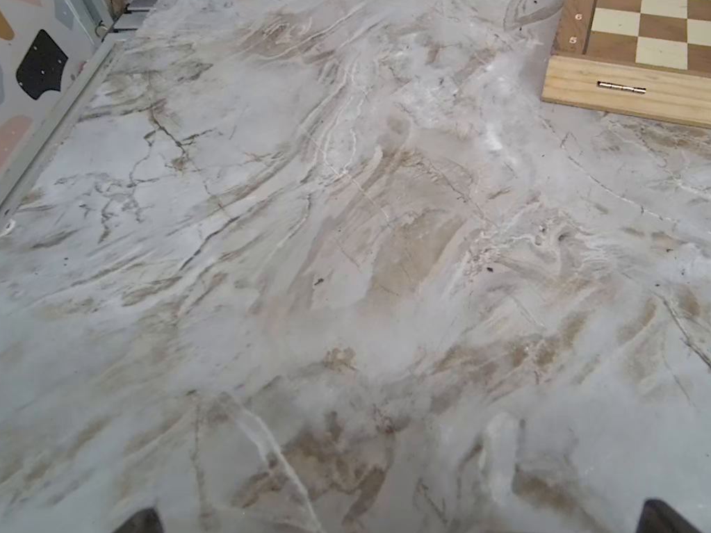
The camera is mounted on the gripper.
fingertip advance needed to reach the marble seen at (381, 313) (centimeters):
10.7
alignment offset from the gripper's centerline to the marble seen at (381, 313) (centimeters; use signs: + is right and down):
[-1.0, 2.0]
